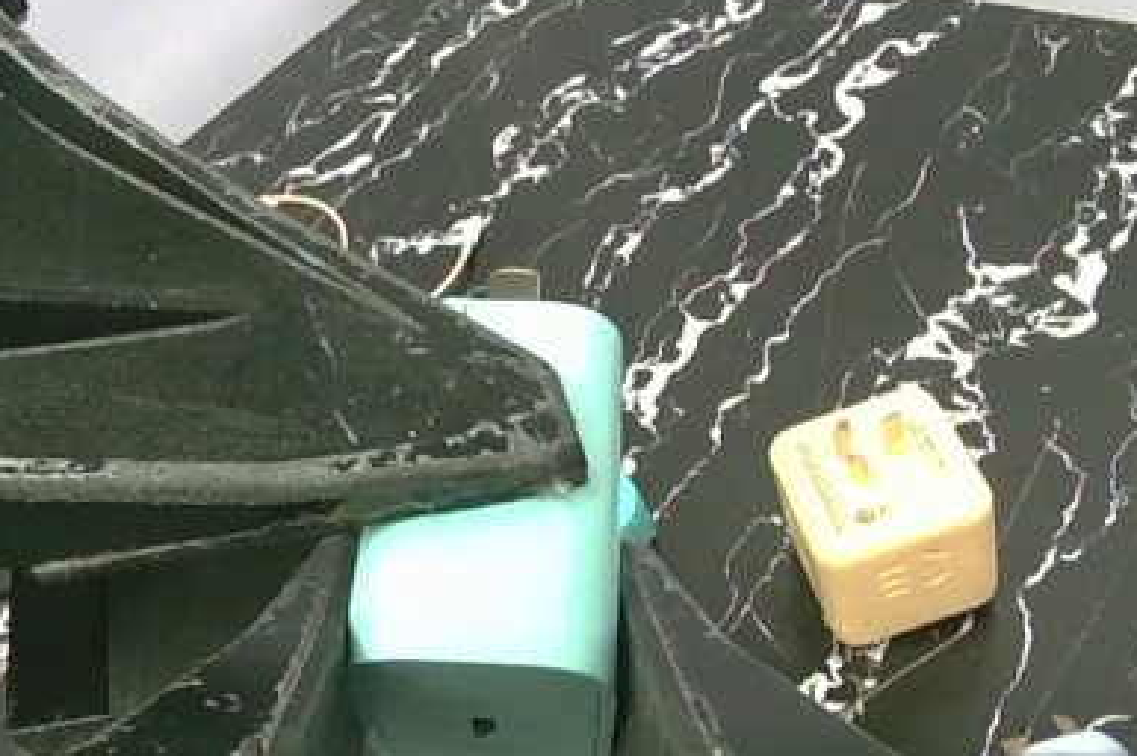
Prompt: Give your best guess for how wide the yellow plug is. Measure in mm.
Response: 59mm.

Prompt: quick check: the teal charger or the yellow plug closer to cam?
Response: The teal charger.

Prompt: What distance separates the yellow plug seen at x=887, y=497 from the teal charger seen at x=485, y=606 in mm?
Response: 271mm.

